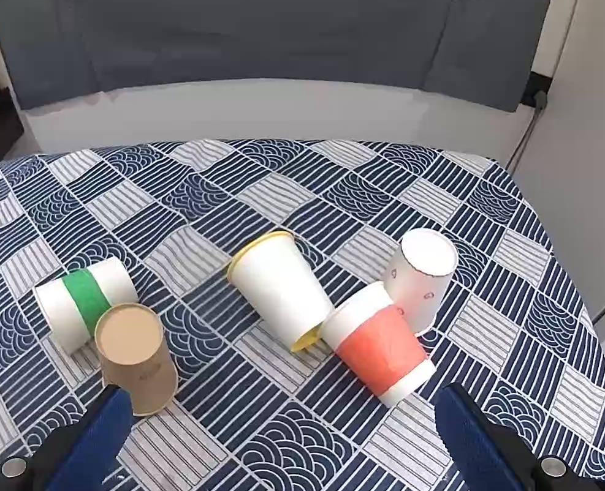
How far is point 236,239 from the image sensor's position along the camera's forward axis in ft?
1.382

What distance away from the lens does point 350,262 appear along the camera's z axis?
0.411m

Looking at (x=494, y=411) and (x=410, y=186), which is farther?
(x=410, y=186)

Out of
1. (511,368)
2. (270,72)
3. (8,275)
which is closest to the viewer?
(511,368)

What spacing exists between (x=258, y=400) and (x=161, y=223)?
0.244 metres

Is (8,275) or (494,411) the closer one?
(494,411)

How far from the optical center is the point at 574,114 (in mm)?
626

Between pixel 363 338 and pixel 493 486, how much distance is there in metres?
0.218

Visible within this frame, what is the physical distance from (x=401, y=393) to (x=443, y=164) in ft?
1.322

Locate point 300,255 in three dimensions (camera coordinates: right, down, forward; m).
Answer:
(-0.002, 0.009, 0.336)

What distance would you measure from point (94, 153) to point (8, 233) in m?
0.192

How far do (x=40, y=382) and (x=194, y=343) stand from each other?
165 millimetres

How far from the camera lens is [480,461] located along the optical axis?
7.5 cm

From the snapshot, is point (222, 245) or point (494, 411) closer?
point (494, 411)

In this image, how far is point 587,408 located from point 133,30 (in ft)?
3.000

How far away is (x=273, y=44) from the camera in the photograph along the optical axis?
64.2 centimetres

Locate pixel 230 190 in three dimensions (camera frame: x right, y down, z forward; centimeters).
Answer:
(-9.2, -7.3, 48.0)

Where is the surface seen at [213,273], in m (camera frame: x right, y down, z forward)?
(-0.094, 0.029, 0.387)

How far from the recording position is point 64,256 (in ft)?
1.268

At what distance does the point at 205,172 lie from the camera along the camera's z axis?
1.645ft

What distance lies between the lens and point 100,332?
233mm

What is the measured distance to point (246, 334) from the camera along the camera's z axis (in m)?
0.342

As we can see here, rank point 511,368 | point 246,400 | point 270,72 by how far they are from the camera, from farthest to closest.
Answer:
point 270,72
point 511,368
point 246,400
